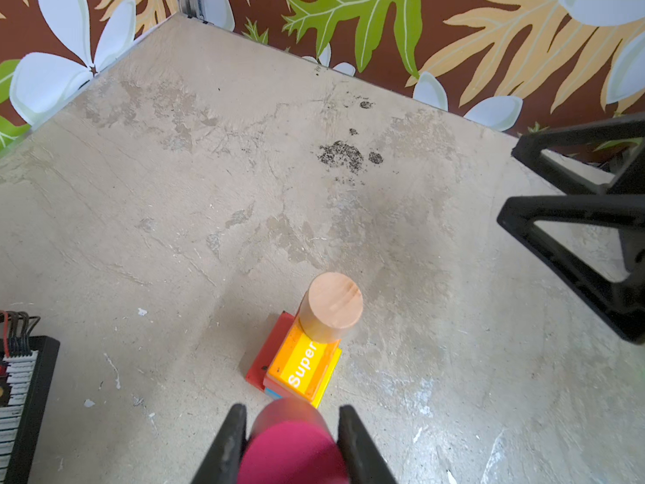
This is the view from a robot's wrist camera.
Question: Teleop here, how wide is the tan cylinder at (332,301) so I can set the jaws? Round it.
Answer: approx. 0.04 meters

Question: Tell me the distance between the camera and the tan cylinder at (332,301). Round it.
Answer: approx. 0.15 meters

